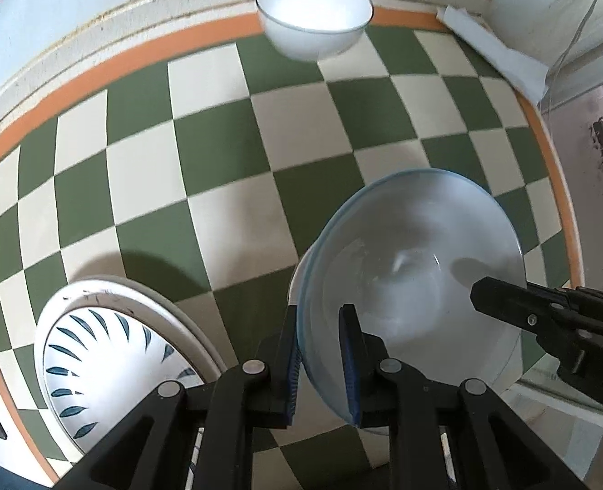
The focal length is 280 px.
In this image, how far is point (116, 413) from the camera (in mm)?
173

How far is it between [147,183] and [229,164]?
0.075 metres

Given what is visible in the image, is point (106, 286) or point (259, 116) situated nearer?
point (106, 286)

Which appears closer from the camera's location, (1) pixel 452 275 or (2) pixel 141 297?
(1) pixel 452 275

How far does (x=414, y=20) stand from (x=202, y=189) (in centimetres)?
35.2

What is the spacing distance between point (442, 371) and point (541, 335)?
0.058 metres

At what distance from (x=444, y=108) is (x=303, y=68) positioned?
6.32 inches

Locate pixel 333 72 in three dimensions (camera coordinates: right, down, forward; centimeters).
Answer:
(3.0, -17.3, 24.0)

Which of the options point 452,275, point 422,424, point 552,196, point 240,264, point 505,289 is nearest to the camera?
point 422,424

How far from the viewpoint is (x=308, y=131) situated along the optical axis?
0.231 m

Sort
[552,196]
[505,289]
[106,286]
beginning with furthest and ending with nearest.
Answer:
[552,196]
[106,286]
[505,289]

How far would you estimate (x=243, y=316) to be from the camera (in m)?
0.213

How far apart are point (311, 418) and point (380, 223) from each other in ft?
0.602

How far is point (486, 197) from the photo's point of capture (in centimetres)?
10.3

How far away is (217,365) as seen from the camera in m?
0.169

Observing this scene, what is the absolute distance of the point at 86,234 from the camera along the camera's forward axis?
19.9cm

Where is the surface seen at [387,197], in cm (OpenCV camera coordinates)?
(3.9, -2.1, 12.1)

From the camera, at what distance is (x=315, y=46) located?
0.659 ft

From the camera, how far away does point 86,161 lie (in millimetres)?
203

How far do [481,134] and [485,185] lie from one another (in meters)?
0.066

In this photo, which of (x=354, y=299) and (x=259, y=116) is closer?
(x=354, y=299)

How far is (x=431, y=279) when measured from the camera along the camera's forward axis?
0.146 metres

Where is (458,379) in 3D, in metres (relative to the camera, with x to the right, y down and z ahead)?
(0.081, 0.071, 0.116)
